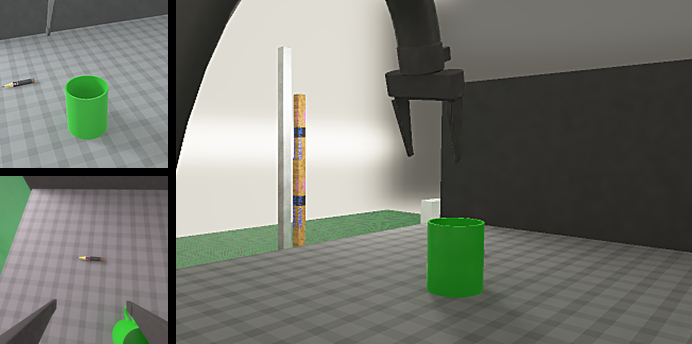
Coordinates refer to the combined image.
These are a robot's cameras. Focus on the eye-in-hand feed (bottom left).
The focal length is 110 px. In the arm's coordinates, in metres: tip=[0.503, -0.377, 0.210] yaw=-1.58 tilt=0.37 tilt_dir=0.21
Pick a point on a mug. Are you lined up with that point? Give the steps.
Mug: pixel (125, 329)
Where the gripper would land: (92, 303)
Gap right in the image ~ 0.067 m
Gap up in the image ~ -0.047 m
Image right, in the arm's axes = (cos(yaw), sin(yaw)) = (cos(-1.58), sin(-1.58)) = (-0.009, -1.000)
Image up, in the arm's axes = (-sin(yaw), cos(yaw)) = (1.000, -0.009)
Move = gap right * image right + gap up * image up = 0.067 * (-0.009, -1.000) + (-0.047) * (1.000, -0.009) = (-0.048, -0.067) m
New position = tip + move = (0.503, -0.377) + (-0.048, -0.067) = (0.455, -0.444) m
Distance to move = sqrt((-0.048)**2 + (-0.067)**2) = 0.082 m
Lined up (within 0.02 m)? 0.082 >= 0.02, so no
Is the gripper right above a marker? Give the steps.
Marker: pixel (92, 258)
Where the gripper would land: (92, 303)
Gap right in the image ~ -0.002 m
Gap up in the image ~ 0.134 m
Image right, in the arm's axes = (cos(yaw), sin(yaw)) = (cos(-1.58), sin(-1.58)) = (-0.009, -1.000)
Image up, in the arm's axes = (-sin(yaw), cos(yaw)) = (1.000, -0.009)
Move = gap right * image right + gap up * image up = -0.002 * (-0.009, -1.000) + 0.134 * (1.000, -0.009) = (0.134, 0.001) m
New position = tip + move = (0.503, -0.377) + (0.134, 0.001) = (0.637, -0.376) m
Distance to move = sqrt(0.134**2 + 0.001**2) = 0.134 m
Lined up (within 0.02 m)? 0.134 >= 0.02, so no
